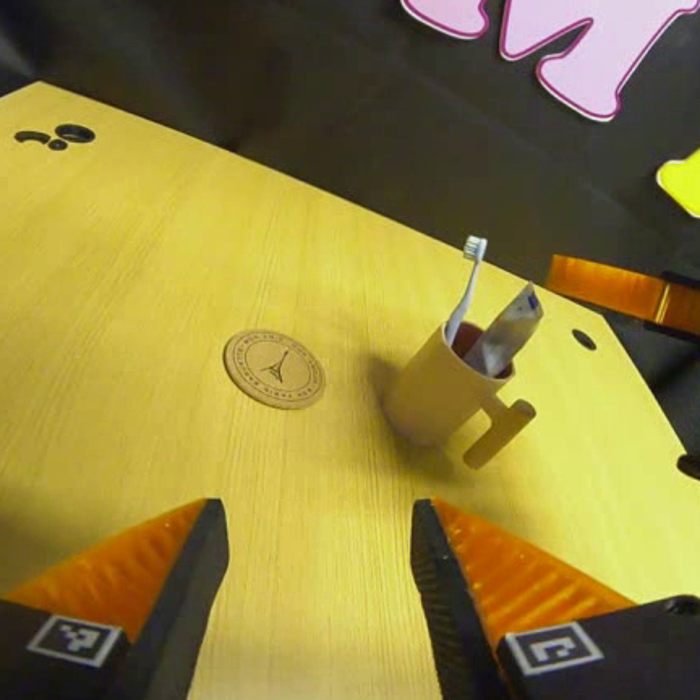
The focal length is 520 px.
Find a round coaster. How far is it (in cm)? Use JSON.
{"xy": [274, 367], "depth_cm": 42.6}
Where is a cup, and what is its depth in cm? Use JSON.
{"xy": [443, 391], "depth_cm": 39.5}
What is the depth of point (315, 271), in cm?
58.0
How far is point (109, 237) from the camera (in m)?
0.46
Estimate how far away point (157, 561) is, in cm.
10.5
